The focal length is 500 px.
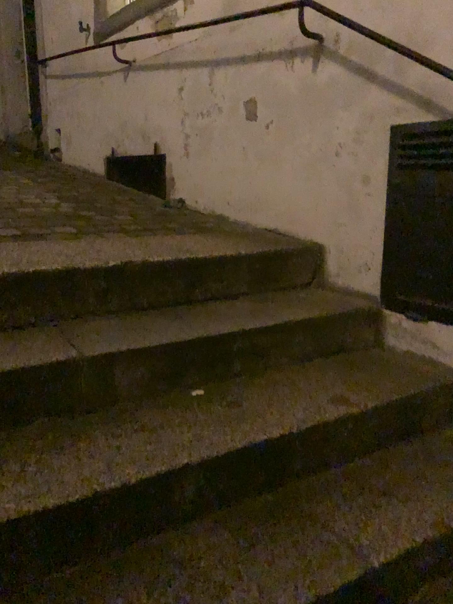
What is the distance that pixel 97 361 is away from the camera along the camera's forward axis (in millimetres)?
1272

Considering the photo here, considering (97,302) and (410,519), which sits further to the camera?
(97,302)

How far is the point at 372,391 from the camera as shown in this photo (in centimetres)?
148

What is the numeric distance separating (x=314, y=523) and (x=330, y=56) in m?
1.54

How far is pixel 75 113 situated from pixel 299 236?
2545 mm

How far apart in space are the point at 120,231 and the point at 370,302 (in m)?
1.00

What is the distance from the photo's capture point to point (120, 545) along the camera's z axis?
1062 millimetres

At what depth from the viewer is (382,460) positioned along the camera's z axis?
4.65 feet

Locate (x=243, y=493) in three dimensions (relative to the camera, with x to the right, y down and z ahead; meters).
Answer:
(0.04, 0.48, 1.22)

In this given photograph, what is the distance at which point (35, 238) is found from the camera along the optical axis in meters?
1.77

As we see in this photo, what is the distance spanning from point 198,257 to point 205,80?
1.19 m

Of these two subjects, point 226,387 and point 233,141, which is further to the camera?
point 233,141

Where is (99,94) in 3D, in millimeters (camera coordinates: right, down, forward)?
(-866, -1376, 3428)

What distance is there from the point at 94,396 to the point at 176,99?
190 centimetres

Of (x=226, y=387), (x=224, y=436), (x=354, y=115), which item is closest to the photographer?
(x=224, y=436)

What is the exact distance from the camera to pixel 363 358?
1.71 meters

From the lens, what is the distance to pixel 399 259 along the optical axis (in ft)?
5.51

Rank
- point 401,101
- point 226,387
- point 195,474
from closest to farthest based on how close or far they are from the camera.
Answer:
point 195,474 → point 226,387 → point 401,101

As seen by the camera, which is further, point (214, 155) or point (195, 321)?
point (214, 155)

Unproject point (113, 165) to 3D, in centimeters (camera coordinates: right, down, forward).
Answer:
(-75, -87, 333)

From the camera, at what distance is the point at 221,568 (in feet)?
3.33

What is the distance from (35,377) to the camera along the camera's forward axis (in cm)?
119

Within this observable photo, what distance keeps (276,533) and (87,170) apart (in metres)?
3.22
